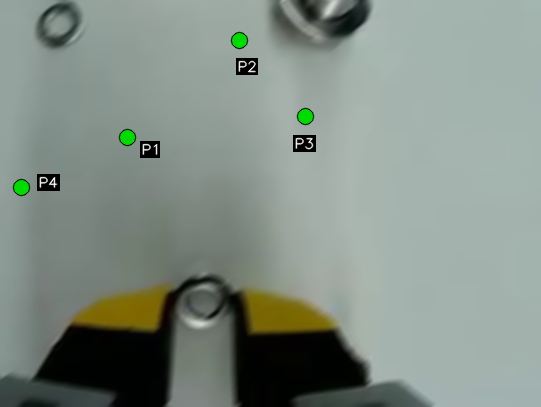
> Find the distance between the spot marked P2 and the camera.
13.8 cm
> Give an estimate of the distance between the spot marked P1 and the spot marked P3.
6.4 cm
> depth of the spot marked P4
12.1 cm
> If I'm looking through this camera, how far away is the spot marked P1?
12.9 cm
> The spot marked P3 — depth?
14.2 cm
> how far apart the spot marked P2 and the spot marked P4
9.8 cm
